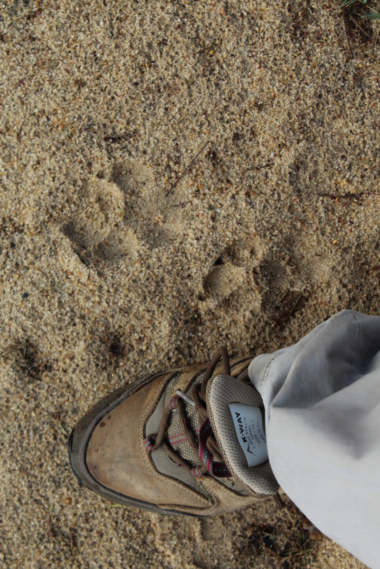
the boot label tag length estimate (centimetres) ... 4
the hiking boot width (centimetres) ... 12
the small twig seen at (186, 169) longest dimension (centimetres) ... 6
